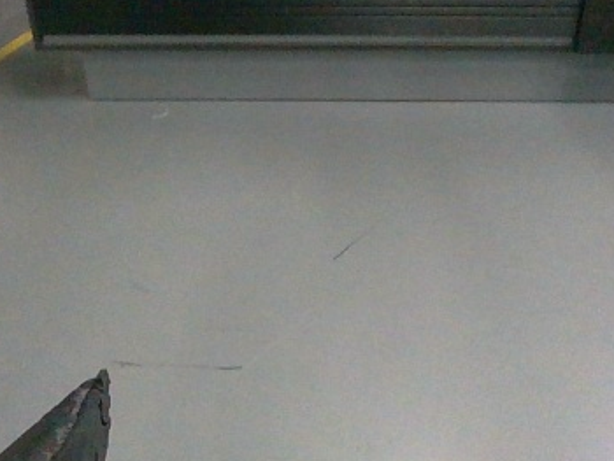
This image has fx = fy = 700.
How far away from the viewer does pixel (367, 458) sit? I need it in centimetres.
82.5
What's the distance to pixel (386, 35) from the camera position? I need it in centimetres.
164.6
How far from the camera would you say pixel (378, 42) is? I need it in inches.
65.2
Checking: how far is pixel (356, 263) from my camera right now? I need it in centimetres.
118.1
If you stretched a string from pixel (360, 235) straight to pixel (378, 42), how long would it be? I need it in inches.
23.8
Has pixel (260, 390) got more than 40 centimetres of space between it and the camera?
Yes.
